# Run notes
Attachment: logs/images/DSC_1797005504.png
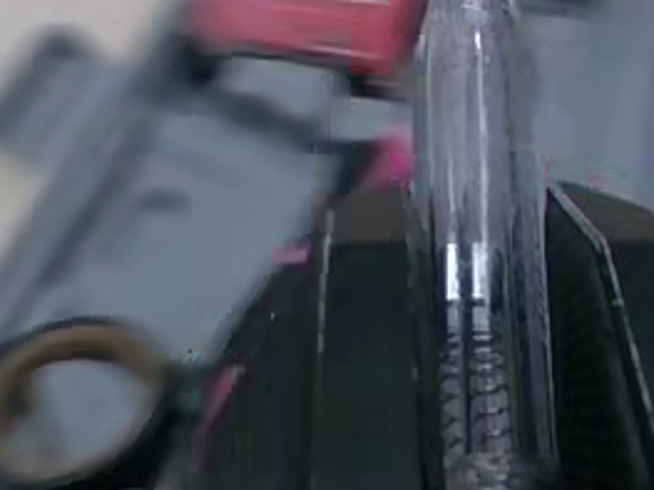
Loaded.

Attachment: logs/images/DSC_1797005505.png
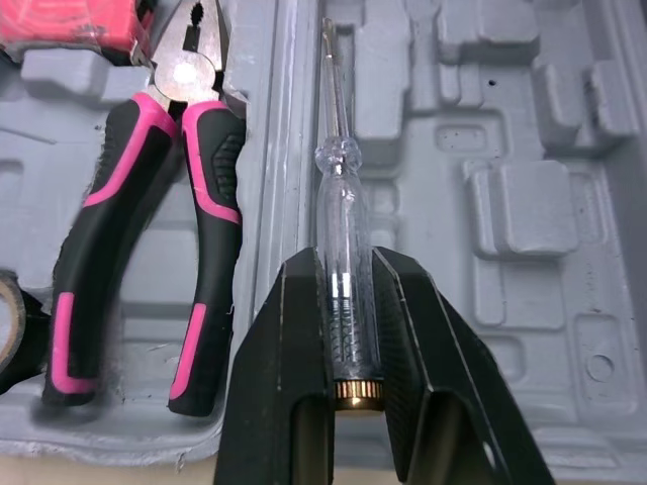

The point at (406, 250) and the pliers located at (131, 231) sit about 4 in from each other.
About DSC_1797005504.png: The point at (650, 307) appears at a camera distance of 3 in.
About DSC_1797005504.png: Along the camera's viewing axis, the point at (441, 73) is 4 in out.
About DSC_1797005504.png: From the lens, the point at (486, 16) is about 4 in away.
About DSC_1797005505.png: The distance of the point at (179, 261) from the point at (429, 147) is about 4 in.
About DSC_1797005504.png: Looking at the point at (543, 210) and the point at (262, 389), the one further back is the point at (543, 210).
